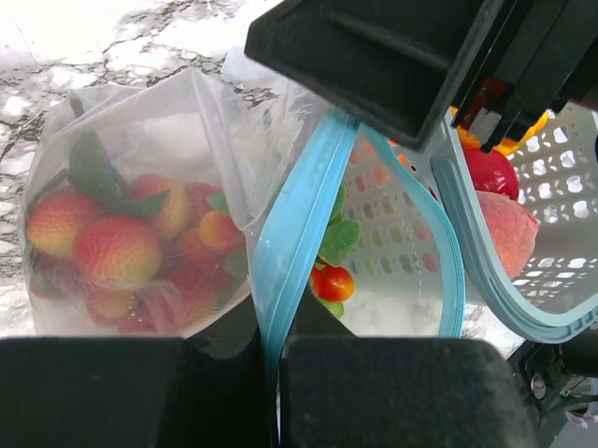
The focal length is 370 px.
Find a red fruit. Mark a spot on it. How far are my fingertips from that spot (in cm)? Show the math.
Where the fingertips would meet: at (284, 274), depth ≈ 14.9 cm
Red fruit: at (117, 251), depth ≈ 22.6 cm
Ahead = object depth - fingertip depth = 22.6 - 14.9 = 7.7 cm
Right of the fingertips ≈ -10.8 cm
Down from the fingertips ≈ -0.4 cm
Straight-line distance = sqrt(ahead^2 + right^2 + down^2) = sqrt(7.7^2 + (-10.8)^2 + (-0.4)^2) = 13.3 cm
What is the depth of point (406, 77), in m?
0.106
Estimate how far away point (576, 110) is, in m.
0.302
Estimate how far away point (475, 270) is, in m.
0.195
